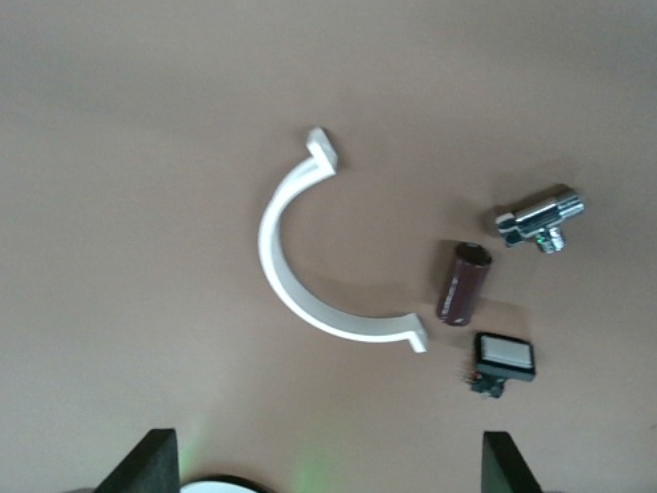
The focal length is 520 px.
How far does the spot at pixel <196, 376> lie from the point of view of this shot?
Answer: about 0.520m
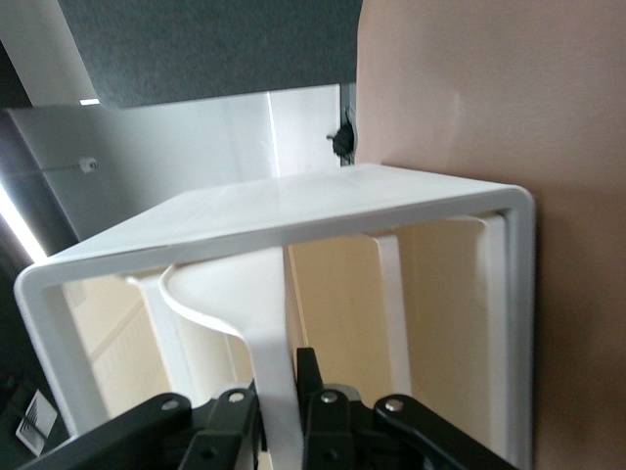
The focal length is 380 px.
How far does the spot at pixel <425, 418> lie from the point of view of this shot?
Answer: about 0.107m
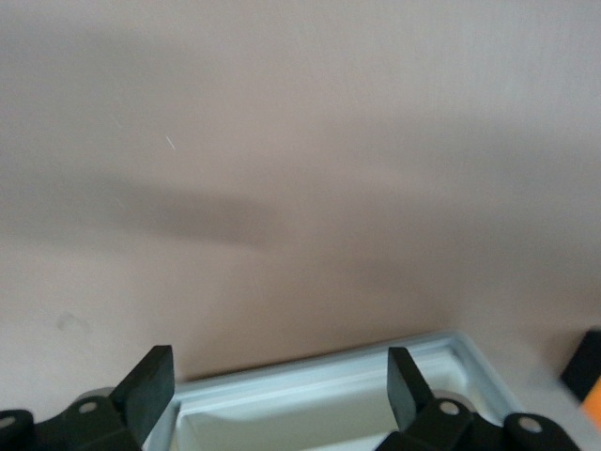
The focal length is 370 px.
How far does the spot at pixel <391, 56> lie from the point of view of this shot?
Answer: about 0.230m
